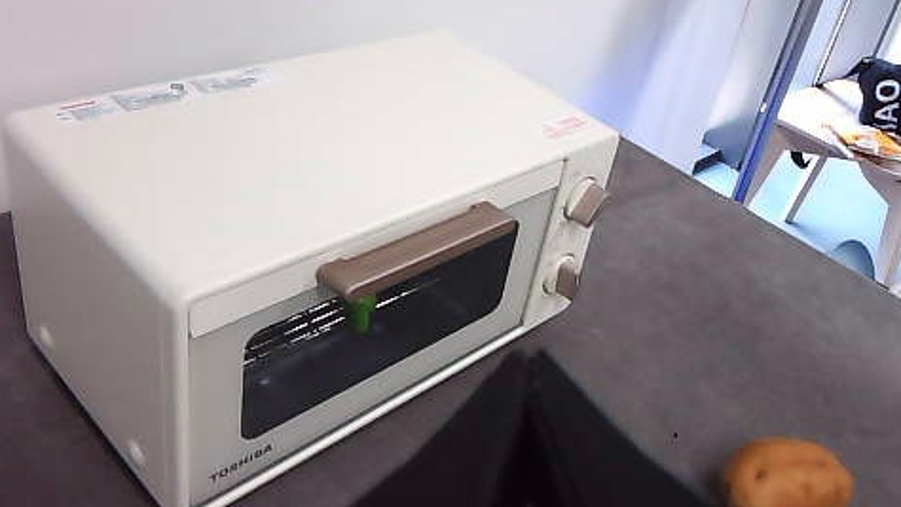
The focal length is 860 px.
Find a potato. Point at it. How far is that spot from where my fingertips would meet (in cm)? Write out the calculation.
Where the fingertips would meet: pixel (533, 413), depth ~ 12.3 cm
Potato: pixel (788, 481), depth ~ 59.9 cm
Ahead = object depth - fingertip depth = 59.9 - 12.3 = 47.6 cm
Right of the fingertips ~ 18.0 cm
Down from the fingertips ~ 16.1 cm
Distance = sqrt(ahead**2 + right**2 + down**2) = sqrt(47.6**2 + 18.0**2 + 16.1**2) = 53.4 cm
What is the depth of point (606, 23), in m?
1.304
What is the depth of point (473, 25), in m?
1.079
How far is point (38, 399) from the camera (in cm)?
59.6
